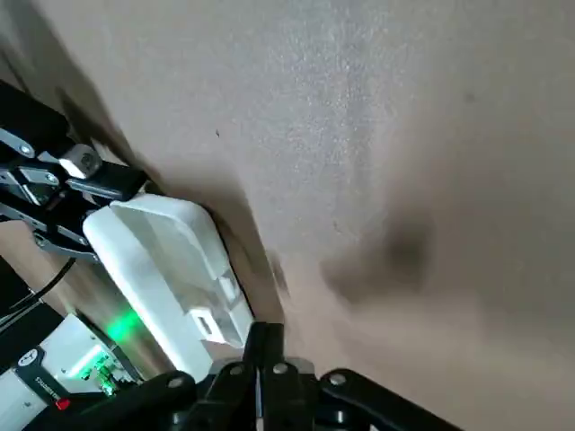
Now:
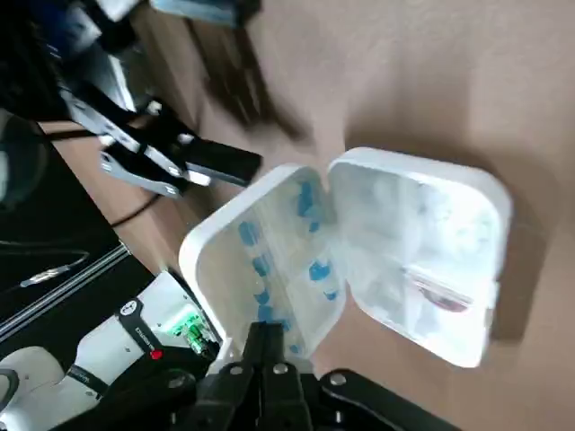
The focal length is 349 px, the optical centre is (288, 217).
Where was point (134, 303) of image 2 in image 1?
[34, 351]
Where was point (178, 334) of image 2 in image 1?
[86, 378]
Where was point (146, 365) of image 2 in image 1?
[53, 416]
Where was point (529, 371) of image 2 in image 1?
[288, 346]
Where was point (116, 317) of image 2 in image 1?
[13, 370]
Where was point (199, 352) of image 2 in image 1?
[110, 394]
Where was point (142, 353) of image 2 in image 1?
[45, 405]
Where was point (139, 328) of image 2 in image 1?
[40, 377]
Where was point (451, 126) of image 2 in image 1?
[175, 176]
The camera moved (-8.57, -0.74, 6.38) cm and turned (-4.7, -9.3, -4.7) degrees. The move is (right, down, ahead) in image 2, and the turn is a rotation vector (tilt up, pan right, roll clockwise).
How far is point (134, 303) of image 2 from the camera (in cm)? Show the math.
Same point in image 1: (34, 351)
Lens distortion: small
Corrected for the turn = (34, 351) rotated by (4.7, 9.3, 4.7) degrees = (109, 292)
Disparity in x = 109 - 134 = -25 px
Pixels from centre = 109 - 288 = -179 px
Depth = (focal length * move right - pixels from centre * move ahead) / disparity = (349 * (-8.57) - (-179) * 6.38) / (-25) = (-2990.93 - (-1142.02)) / (-25) = -1848.91 / (-25) = 74.0 cm
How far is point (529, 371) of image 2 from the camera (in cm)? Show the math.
Same point in image 1: (288, 346)
Lens distortion: small
Corrected for the turn = (288, 346) rotated by (4.7, 9.3, 4.7) degrees = (335, 317)
Disparity in x = 335 - 529 = -194 px
Pixels from centre = 335 - 288 = 47 px
Depth = (focal length * move right - pixels from centre * move ahead) / disparity = (349 * (-8.57) - 47 * 6.38) / (-194) = (-2990.93 - 299.86) / (-194) = -3290.79 / (-194) = 17.0 cm
